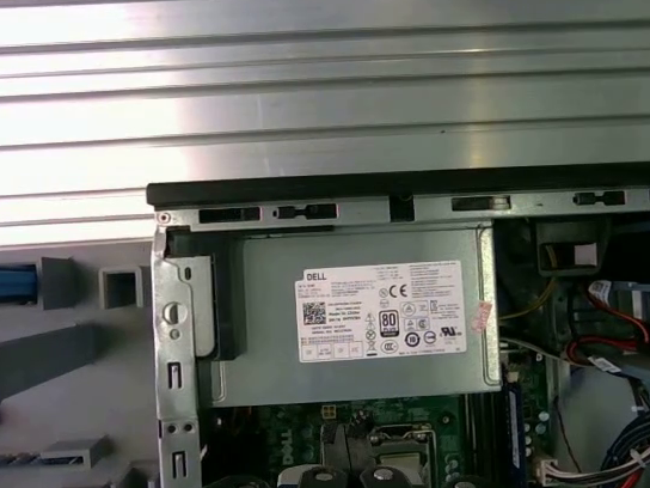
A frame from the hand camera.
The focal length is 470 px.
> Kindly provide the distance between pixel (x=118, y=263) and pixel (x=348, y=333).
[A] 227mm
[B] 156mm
[A] 227mm
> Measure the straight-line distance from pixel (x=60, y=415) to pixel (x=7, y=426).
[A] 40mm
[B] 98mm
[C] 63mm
[A] 40mm
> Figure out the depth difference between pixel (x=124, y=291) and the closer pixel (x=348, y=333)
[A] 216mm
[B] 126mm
[B] 126mm
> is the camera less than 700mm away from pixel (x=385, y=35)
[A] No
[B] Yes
[B] Yes
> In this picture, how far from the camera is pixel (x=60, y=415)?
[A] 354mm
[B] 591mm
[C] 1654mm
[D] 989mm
[A] 354mm
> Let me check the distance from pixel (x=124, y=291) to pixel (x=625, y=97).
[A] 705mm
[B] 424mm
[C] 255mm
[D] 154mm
[B] 424mm
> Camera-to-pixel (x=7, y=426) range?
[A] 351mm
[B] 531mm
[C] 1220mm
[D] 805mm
[A] 351mm
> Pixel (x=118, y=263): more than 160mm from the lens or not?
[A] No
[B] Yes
[B] Yes
